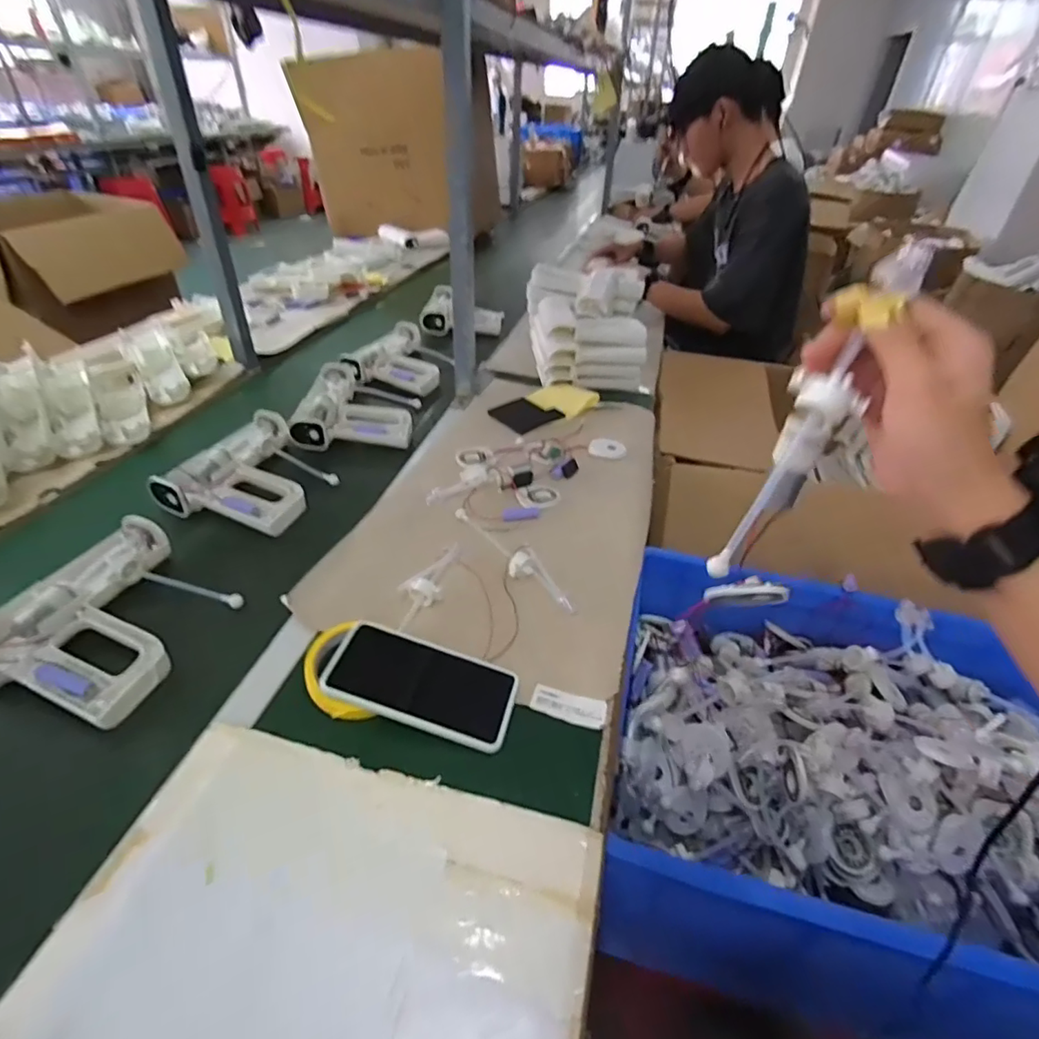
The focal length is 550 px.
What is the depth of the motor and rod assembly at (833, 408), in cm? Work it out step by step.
Opposite edges: (935, 243), (706, 564)
True span parallel to the image plane ≈ 23.9 cm
Span in the image = √((935 − 706)² + (564 − 243)²) = 394 px
Depth = focal length × true span ÷ span in the image = 550 × 23.9 ÷ 394 = 33.4 cm
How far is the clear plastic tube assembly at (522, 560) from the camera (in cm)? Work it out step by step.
Opposite edges: (456, 511), (574, 612)
True span parallel to the image plane ≈ 18.5 cm
Span in the image = √((574 − 456)² + (612 − 511)²) = 155 px
Depth = focal length × true span ÷ span in the image = 550 × 18.5 ÷ 155 = 65.6 cm
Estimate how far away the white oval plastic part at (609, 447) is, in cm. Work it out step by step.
Opposite edges: (587, 446), (626, 452)
True span parallel to the image plane ≈ 6.3 cm
Span in the image = √((626 − 587)² + (452 − 446)²) = 39 px
Depth = focal length × true span ÷ span in the image = 550 × 6.3 ÷ 39 = 88.8 cm
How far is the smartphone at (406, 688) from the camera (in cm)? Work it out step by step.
Opposite edges: (333, 654), (511, 717)
True span parallel to the image plane ≈ 17.4 cm
Span in the image = √((511 − 333)² + (717 − 654)²) = 189 px
Depth = focal length × true span ÷ span in the image = 550 × 17.4 ÷ 189 = 50.6 cm
